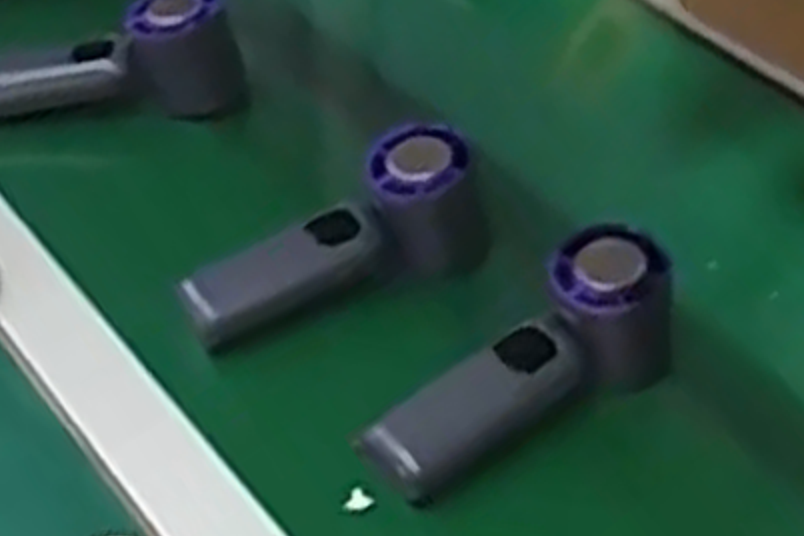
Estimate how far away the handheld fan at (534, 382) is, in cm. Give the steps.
Edges: (404, 499), (665, 252)
Real size ≈ 15.7 cm
Apparent size = √((665 - 404)² + (499 - 252)²) = 359 px
Focal length ≈ 1460 px
Distance from the camera = focal length · real size / apparent size = 1460 · 15.7 / 359 = 63.8 cm
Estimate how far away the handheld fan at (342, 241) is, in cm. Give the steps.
Edges: (180, 282), (478, 184)
Real size ≈ 15.1 cm
Apparent size = √((478 - 180)² + (282 - 184)²) = 314 px
Distance from the camera = focal length · real size / apparent size = 1460 · 15.1 / 314 = 70.2 cm
